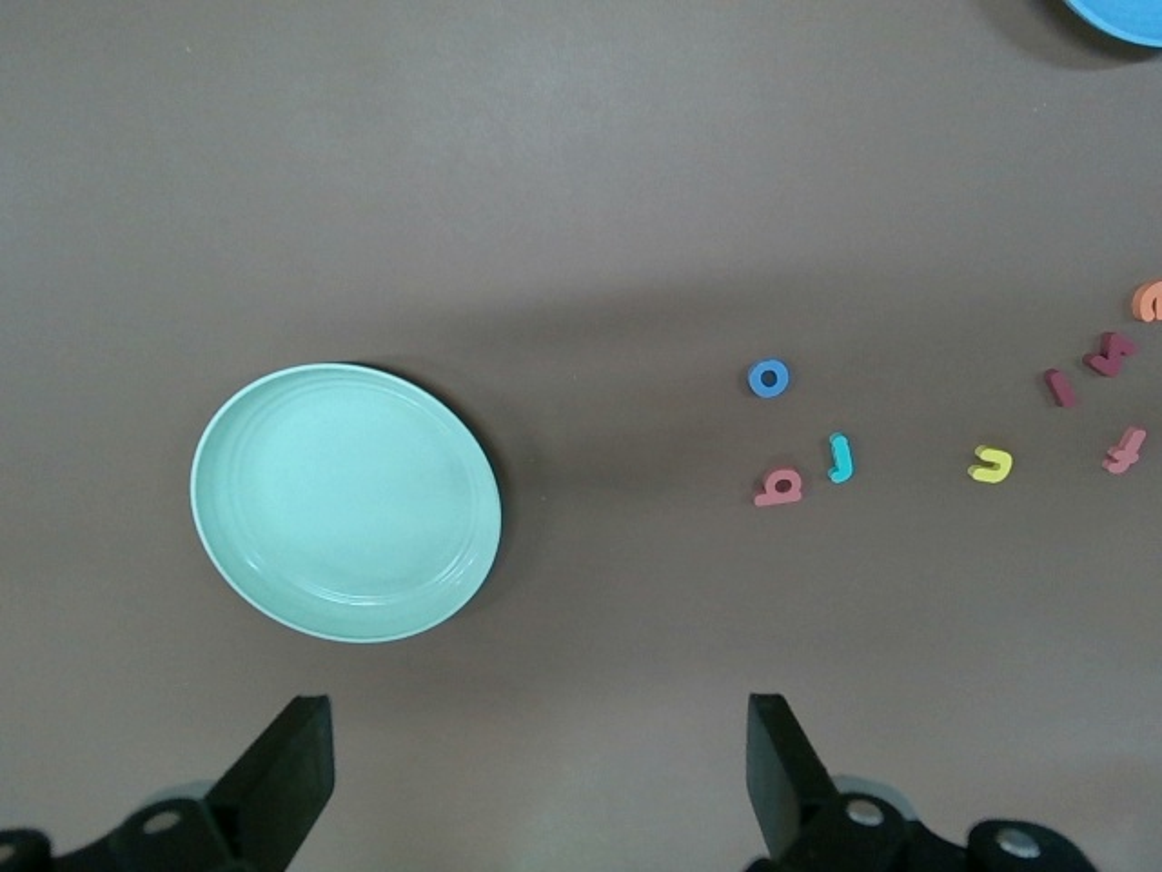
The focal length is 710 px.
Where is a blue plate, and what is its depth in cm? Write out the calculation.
Position in the image: (345, 498)
Endpoints: (206, 432), (487, 573)
Size in pixels = sqrt((487 - 206)**2 + (573 - 432)**2) = 314 px
Real size ~ 19.6 cm
Distance = focal length * real size / size in pixels = 710 * 19.6 / 314 = 44.3 cm
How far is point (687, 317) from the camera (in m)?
0.440
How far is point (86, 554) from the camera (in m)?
0.487
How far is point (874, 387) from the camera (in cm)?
45.9
